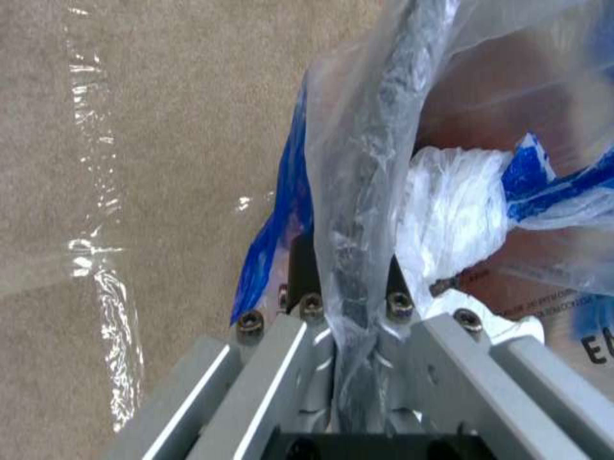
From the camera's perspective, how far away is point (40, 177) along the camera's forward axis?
1.203 ft

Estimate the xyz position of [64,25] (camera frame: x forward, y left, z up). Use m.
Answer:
(0.392, 0.306, 0.194)

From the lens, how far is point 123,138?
393mm

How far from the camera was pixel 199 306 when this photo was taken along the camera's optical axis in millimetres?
396

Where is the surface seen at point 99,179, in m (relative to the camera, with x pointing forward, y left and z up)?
(0.382, 0.255, 0.046)

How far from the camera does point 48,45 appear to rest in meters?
0.385

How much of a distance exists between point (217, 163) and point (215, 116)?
0.164 feet

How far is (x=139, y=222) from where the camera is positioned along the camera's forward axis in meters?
0.388

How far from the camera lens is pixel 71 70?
38.7 centimetres

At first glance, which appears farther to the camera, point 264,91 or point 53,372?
point 264,91

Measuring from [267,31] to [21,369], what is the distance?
43.9 centimetres

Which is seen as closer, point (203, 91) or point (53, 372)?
point (53, 372)

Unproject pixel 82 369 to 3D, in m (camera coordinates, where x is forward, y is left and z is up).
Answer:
(0.356, 0.258, -0.121)

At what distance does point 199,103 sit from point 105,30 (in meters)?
0.136

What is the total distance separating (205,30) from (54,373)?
14.65 inches

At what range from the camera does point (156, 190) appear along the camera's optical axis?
15.62 inches

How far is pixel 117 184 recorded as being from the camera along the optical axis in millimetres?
386

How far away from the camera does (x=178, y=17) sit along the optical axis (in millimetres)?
429

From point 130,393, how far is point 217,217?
187 millimetres

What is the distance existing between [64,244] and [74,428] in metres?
0.158
